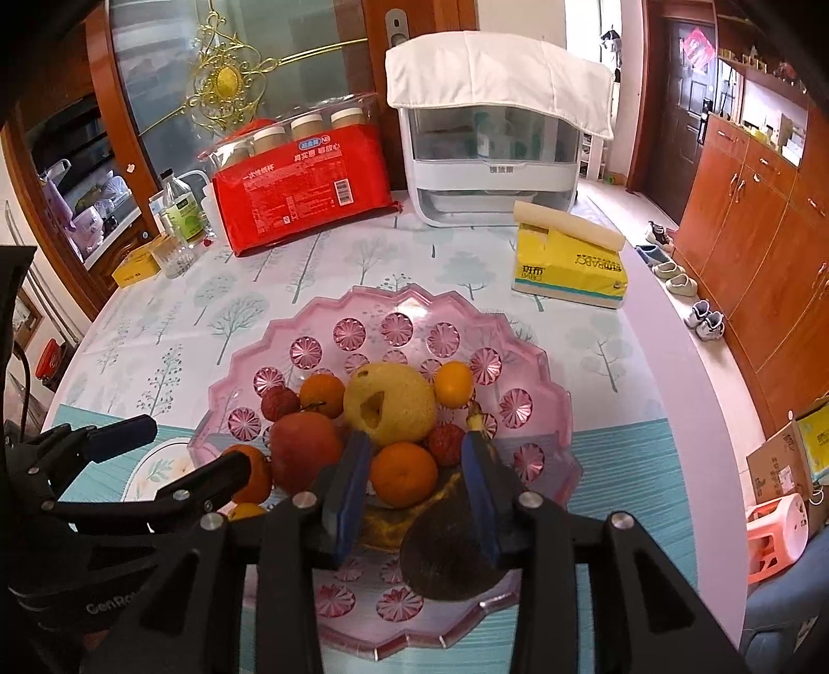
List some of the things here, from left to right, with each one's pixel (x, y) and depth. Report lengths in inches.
clear plastic bottle: [183, 212]; 19.4 in
red apple: [302, 444]; 7.6 in
orange tangerine: [323, 393]; 9.3 in
red paper cup package: [331, 168]; 16.4 in
pink plastic fruit tray: [365, 608]; 5.6 in
yellow pear: [392, 403]; 8.4 in
orange tangerine: [404, 474]; 7.5 in
orange tangerine: [453, 385]; 9.1 in
yellow tissue pack: [551, 262]; 12.1 in

